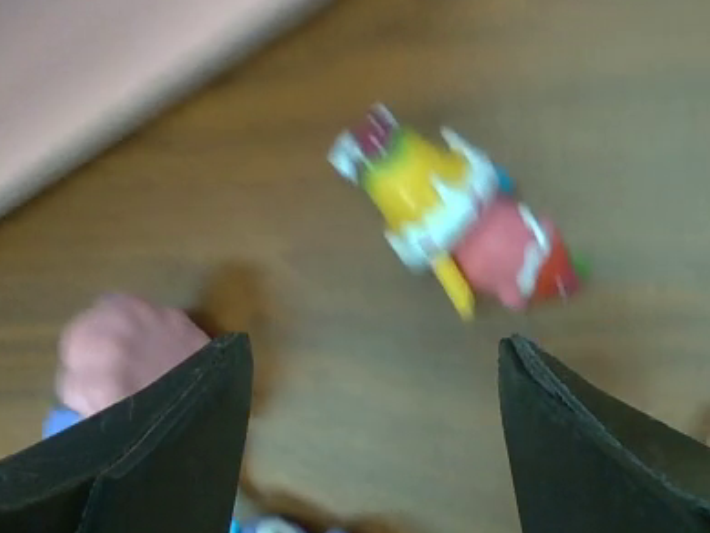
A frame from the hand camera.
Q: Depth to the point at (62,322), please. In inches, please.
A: 11.8 inches.
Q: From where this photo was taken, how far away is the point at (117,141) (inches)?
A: 11.5 inches.
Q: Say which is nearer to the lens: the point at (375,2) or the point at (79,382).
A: The point at (79,382).
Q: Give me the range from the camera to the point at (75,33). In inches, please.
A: 10.4 inches.
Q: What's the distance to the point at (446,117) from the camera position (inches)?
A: 9.7 inches.
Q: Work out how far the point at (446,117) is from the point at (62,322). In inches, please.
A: 7.0 inches.
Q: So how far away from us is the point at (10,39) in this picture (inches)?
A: 10.8 inches.
